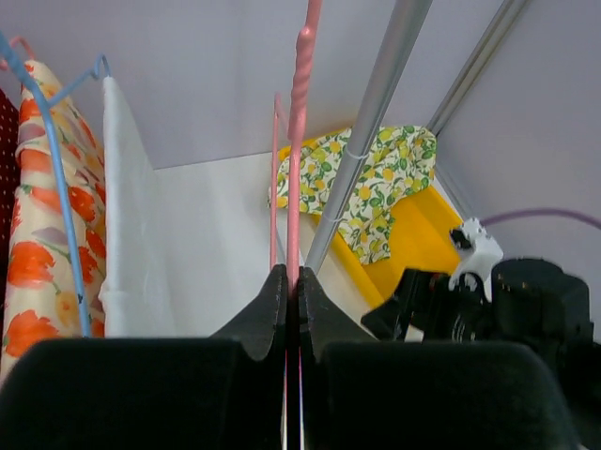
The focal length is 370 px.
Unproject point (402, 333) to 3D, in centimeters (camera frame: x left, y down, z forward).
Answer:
(-11.4, 11.9, 41.3)

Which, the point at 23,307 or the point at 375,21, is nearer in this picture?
the point at 23,307

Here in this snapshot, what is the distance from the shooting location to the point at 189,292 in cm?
59.3

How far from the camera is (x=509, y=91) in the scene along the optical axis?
0.69 meters

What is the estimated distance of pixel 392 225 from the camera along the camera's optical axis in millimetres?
715

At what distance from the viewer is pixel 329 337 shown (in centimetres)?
7.9

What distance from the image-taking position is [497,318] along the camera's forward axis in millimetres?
327

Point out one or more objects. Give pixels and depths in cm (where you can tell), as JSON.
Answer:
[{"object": "skirt", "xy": [376, 172], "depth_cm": 64.0}, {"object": "bare pink hanger", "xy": [299, 141]}]

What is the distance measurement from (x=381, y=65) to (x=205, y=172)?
53.6 cm

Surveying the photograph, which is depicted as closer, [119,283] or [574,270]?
[119,283]

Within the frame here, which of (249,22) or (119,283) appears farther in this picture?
(249,22)

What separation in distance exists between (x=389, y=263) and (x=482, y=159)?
1.084 feet

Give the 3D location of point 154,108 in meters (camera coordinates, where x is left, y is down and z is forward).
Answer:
(0.236, -0.192, 0.582)

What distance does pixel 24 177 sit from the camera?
28.3 centimetres

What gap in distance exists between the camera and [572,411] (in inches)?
11.02

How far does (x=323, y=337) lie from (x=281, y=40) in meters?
0.57

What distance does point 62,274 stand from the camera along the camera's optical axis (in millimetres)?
269

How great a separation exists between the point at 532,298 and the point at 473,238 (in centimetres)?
10.9
